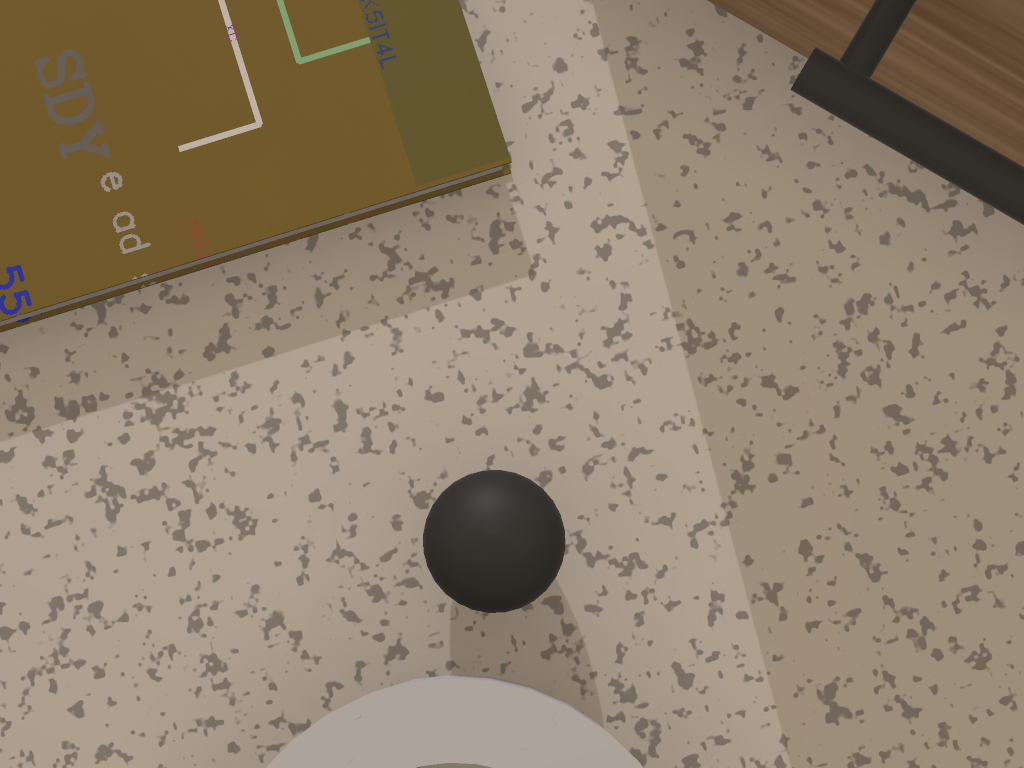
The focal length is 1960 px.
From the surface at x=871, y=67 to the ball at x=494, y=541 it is fourteen centimetres.
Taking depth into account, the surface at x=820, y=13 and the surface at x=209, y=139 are sixteen centimetres apart.
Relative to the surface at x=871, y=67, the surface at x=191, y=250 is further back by seven centimetres.
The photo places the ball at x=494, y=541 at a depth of forty-seven centimetres.
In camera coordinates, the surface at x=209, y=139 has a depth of fifty-one centimetres.
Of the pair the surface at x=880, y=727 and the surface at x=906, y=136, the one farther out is the surface at x=880, y=727.
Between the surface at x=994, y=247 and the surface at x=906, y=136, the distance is ten centimetres.
